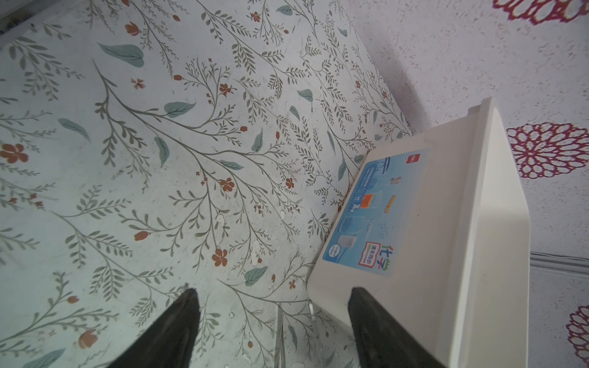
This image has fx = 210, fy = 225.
viewer distance to the surface at x=102, y=291 ... 17 centimetres
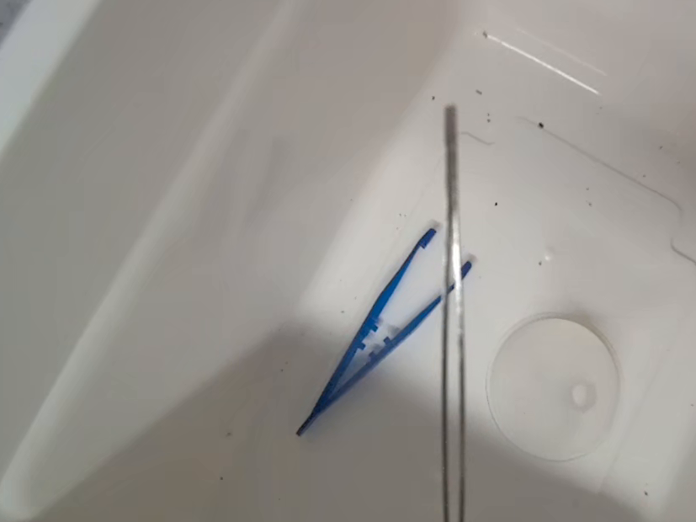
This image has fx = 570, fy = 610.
viewer distance to the surface at x=256, y=477 ... 28 centimetres
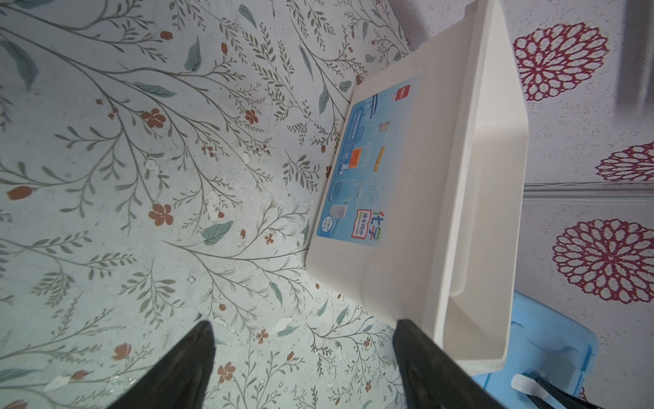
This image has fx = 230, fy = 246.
viewer distance to the surface at x=163, y=119 ... 20 centimetres
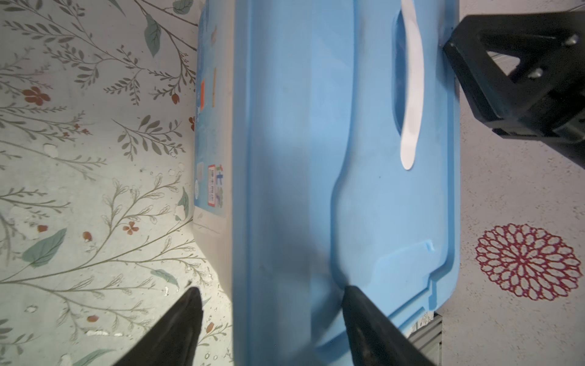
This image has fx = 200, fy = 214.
viewer distance to the surface at x=394, y=246 ... 12 centimetres
